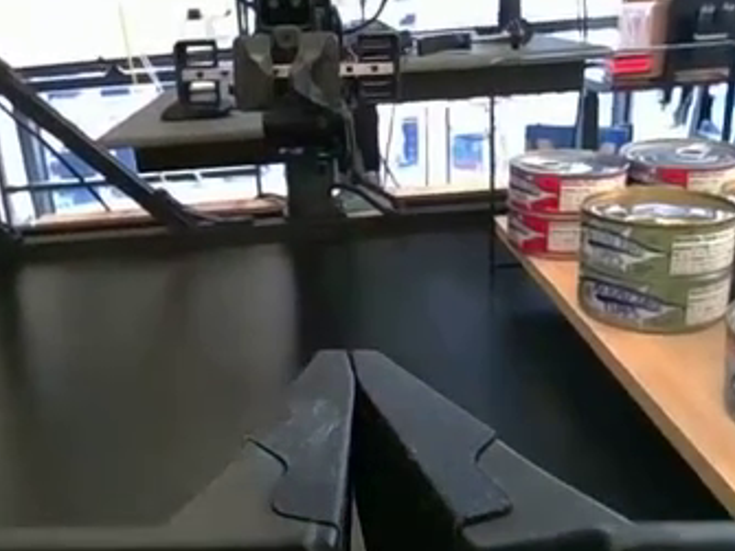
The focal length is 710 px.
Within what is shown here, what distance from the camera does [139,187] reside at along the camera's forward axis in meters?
0.733

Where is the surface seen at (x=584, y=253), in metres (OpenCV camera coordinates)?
(0.129, -0.014, 0.444)

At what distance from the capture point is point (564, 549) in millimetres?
45

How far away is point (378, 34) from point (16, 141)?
1.356ft

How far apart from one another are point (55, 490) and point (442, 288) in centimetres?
34.7

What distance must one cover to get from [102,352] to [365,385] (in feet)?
1.566

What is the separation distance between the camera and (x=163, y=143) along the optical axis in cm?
95.5

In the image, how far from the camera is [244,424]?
426 mm

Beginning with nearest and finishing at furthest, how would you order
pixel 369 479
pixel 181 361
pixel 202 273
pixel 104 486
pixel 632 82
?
pixel 369 479
pixel 104 486
pixel 181 361
pixel 202 273
pixel 632 82

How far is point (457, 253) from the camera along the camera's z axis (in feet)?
2.253

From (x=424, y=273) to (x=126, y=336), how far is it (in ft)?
0.865

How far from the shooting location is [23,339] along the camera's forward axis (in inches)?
21.54

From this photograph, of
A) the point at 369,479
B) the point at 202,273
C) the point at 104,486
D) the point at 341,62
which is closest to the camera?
the point at 369,479

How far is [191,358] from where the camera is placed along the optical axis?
1.660ft

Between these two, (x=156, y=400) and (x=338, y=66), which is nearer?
(x=156, y=400)

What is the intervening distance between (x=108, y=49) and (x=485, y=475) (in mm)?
2924

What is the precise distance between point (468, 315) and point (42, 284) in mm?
405

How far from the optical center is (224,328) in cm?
55.1

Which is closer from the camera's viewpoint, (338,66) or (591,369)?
(591,369)

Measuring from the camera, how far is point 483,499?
0.212 ft

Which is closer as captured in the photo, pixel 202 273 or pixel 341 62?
pixel 341 62

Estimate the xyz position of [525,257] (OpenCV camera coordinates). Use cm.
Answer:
(11.6, -1.3, 54.8)

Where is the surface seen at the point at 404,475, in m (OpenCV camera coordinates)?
(0.004, 0.021, 0.075)
